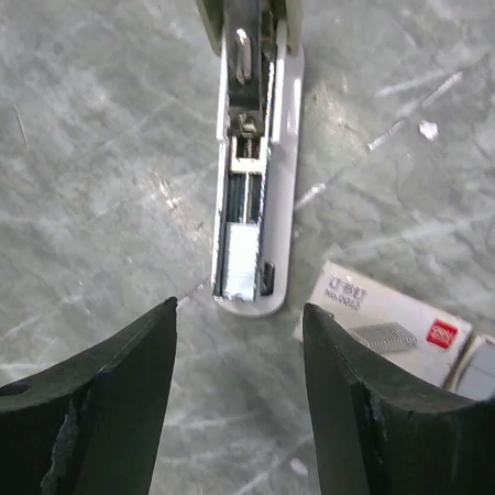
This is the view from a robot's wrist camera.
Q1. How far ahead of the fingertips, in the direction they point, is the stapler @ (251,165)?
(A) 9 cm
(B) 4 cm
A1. B

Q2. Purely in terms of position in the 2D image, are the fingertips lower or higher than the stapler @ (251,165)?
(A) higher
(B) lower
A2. B

